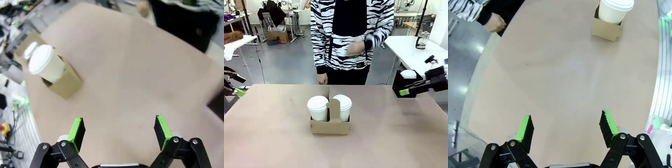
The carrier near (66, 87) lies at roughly 396 mm from the camera.
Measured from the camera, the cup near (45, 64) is 308 mm away.
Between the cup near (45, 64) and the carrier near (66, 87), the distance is 112 mm.
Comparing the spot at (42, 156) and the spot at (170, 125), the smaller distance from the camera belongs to the spot at (42, 156).
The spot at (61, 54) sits 554 mm from the camera.
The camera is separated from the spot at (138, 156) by 277 mm.
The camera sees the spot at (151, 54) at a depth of 387 mm.
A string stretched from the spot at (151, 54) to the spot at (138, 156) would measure 301 mm.
